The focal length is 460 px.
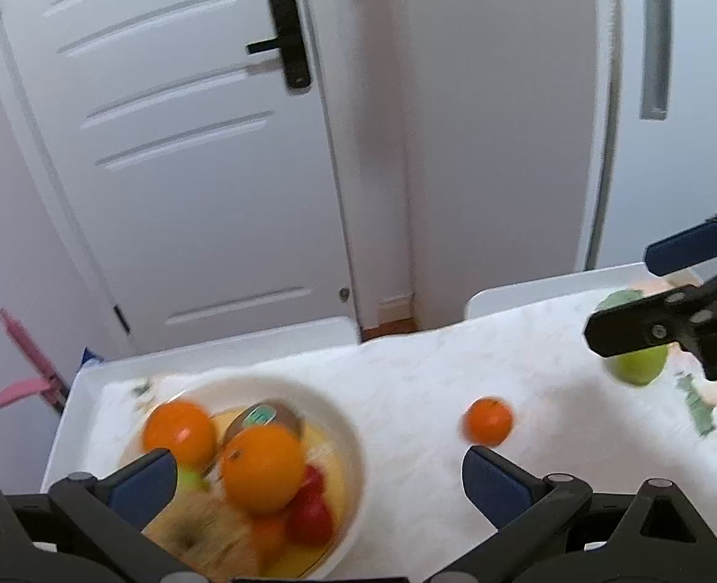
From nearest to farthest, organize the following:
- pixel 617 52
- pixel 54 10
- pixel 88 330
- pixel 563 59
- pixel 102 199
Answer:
pixel 617 52, pixel 563 59, pixel 54 10, pixel 102 199, pixel 88 330

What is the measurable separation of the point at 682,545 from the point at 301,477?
0.237 metres

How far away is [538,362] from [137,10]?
1.118m

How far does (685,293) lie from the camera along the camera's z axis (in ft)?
0.404

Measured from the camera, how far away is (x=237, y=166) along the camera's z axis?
1.157 metres

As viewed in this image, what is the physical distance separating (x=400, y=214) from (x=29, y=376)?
3.597ft

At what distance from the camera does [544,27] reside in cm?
43.0

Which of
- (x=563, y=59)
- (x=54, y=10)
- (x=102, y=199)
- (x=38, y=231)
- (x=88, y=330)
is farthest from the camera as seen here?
(x=88, y=330)

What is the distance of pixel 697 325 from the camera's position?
0.109 meters

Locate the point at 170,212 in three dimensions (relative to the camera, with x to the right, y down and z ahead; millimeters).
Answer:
(-514, -231, 1187)

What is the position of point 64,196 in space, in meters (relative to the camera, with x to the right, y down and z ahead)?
(-0.809, -0.291, 1.073)

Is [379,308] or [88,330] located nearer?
[88,330]

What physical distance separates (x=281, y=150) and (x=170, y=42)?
1.351 ft

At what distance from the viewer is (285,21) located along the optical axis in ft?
3.106

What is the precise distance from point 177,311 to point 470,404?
1.225 meters

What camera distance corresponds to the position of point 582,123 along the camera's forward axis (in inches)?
16.89

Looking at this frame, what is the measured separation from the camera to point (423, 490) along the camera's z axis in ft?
0.979

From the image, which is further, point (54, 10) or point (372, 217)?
point (372, 217)

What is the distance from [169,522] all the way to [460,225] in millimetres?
832

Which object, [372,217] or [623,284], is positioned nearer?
[623,284]

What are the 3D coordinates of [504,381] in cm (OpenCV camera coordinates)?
(12.6, 7.3, 37.1)

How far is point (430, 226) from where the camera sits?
1.153 meters

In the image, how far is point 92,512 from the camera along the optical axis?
70 millimetres
